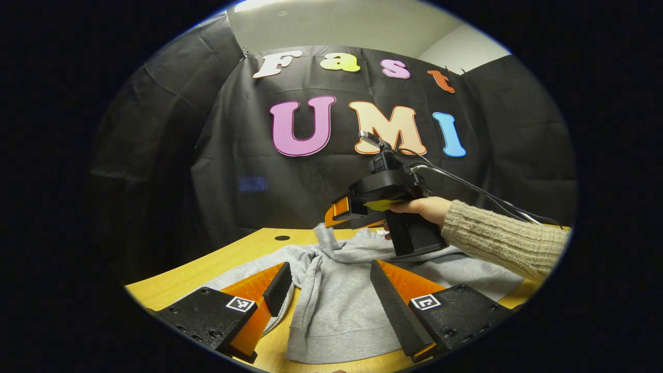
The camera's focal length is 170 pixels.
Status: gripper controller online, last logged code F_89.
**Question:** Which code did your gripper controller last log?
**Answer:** F_89

**Question:** Report the depth value at the grey garment seen at (337,306). (in cm)
**Answer:** Depth: 16.2 cm.

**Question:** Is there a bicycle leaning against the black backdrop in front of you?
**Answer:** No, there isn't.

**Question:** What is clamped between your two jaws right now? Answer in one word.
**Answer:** Nothing

**Question:** I need to know which of the point at (339,194) and the point at (248,272) is farther from the camera.
**Answer:** The point at (339,194) is deeper.

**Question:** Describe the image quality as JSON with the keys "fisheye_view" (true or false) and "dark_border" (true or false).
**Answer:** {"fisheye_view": true, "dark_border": true}

**Question:** Estimate the distance from the camera to the point at (289,148). (in cm)
**Answer:** Roughly 64.9 cm.

**Question:** Give me the depth of the point at (258,79). (in cm)
**Answer:** 64.9 cm from the camera.

